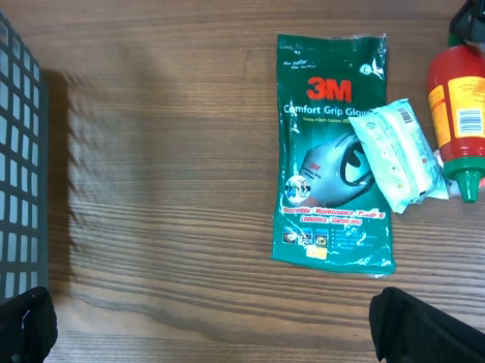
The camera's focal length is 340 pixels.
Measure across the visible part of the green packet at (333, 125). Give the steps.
Physical span ≈ 29.5 cm
Edge pixels: (333, 38), (333, 270)
Apparent span = 270 - 38 = 232 px
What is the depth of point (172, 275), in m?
0.395
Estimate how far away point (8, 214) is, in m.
0.317
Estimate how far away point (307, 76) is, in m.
0.424
